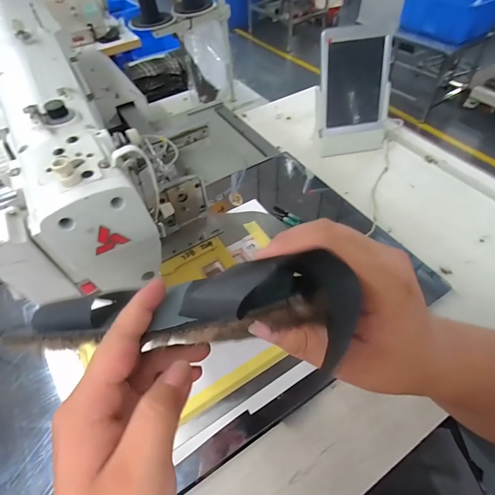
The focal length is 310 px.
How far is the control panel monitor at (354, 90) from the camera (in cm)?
70.4
